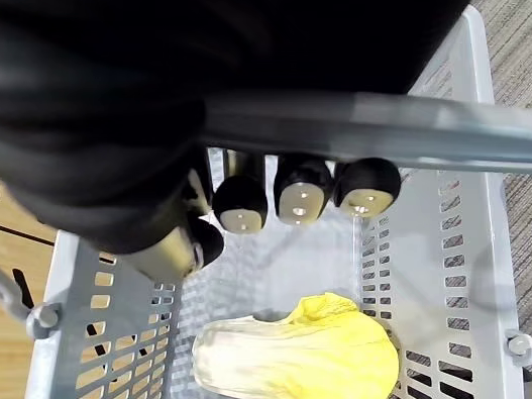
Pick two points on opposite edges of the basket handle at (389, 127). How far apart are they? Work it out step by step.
True size ≈ 1.5 cm
Edges: (387, 159), (392, 95)
Apparent size = √((392 − 387)² + (159 − 95)²) = 64 px
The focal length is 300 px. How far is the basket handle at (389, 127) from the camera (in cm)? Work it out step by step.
Distance from the camera = focal length × true size ÷ apparent size = 300 × 1.5 ÷ 64 = 7.0 cm
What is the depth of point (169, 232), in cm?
7.6
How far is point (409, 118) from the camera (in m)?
0.07
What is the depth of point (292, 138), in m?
0.07
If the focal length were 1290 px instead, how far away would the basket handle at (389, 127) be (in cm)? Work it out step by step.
Distance from the camera = focal length × true size ÷ apparent size = 1290 × 1.5 ÷ 64 = 30.2 cm
